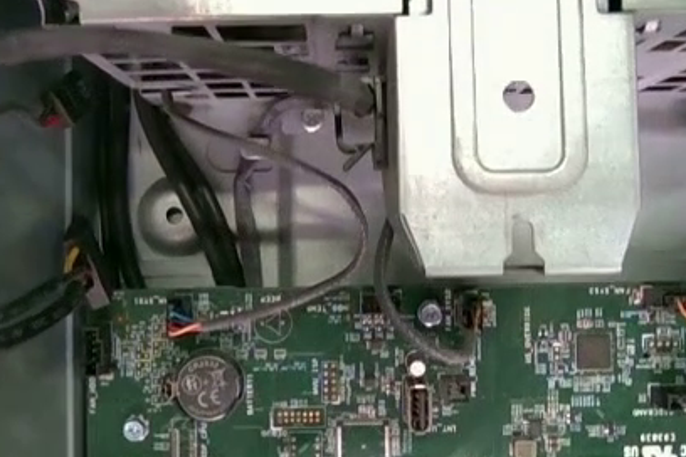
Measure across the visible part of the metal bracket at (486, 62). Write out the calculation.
Physical size ≈ 4.8 cm
Endpoints: (394, 66), (633, 56)
Size in the image = sqrt((633 - 394)^2 + (66 - 56)^2) = 239 px
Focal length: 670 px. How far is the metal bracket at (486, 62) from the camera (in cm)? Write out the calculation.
Distance = focal length * physical size / size in the image = 670 * 4.8 / 239 = 13.5 cm
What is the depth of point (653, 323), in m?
0.21
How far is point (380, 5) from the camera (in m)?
0.14
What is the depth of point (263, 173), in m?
0.23
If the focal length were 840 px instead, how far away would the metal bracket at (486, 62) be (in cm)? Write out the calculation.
Distance = focal length * physical size / size in the image = 840 * 4.8 / 239 = 16.9 cm
